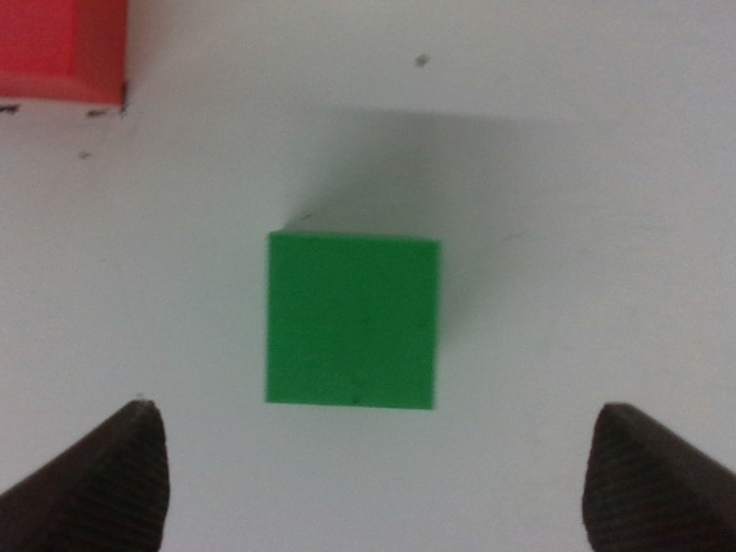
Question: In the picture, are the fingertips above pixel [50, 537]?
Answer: Yes.

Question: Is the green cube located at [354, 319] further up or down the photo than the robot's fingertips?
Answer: Up.

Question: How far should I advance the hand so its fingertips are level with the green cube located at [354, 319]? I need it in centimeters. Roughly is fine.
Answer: 8 centimeters.

